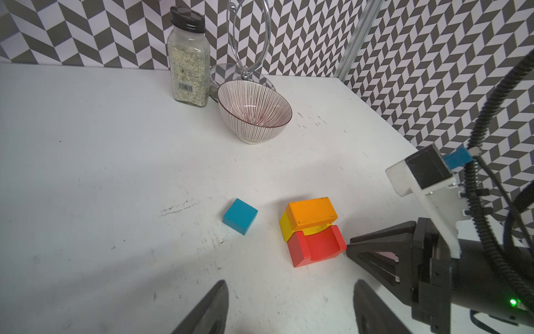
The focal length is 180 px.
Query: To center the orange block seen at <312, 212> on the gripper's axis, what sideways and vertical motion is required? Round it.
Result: right 3 centimeters, down 4 centimeters
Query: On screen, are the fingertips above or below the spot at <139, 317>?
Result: above
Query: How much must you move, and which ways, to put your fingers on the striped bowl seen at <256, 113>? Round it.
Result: left 5 centimeters, up 4 centimeters, forward 30 centimeters
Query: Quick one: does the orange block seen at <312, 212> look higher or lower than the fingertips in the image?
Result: higher
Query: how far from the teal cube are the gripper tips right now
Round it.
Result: roughly 13 centimeters
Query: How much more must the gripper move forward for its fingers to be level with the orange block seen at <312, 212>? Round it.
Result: roughly 12 centimeters
